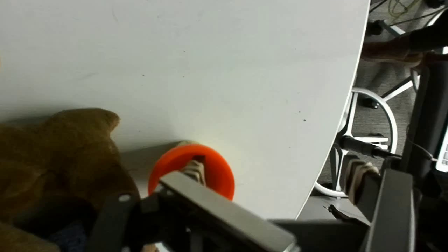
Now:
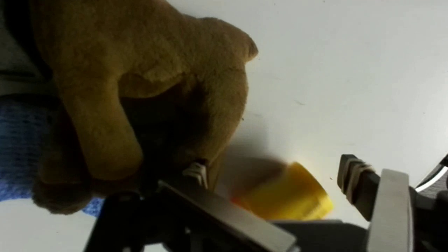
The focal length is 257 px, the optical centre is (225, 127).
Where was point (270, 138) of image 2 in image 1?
hidden
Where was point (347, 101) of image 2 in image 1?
[224, 149]
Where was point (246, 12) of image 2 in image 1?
[118, 93]
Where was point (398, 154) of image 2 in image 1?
[280, 184]
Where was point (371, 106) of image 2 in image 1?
[246, 149]
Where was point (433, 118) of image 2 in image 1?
[299, 149]
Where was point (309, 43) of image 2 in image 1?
[179, 109]
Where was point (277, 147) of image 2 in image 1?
hidden
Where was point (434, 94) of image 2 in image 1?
[294, 130]
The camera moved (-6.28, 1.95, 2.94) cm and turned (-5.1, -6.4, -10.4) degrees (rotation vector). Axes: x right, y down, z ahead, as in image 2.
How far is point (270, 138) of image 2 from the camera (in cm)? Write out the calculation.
Match in image 1: hidden, so can't triangulate
Estimated depth ≈ 18.1 cm
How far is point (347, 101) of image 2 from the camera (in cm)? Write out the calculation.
Match in image 1: (224, 149)
Lens distortion: small
Without the rotation = (224, 149) rotated by (5.1, 6.4, 10.4) degrees = (251, 128)
Disparity in x = 251 - 347 = -96 px
Pixels from centre = 251 - 225 = 26 px
Depth = (focal length · move right - pixels from centre · move ahead) / disparity = (257 · (-6.28) - 26 · 2.94) / (-96) = (-1613.96 - 76.44) / (-96) = -1690.4 / (-96) = 17.6 cm
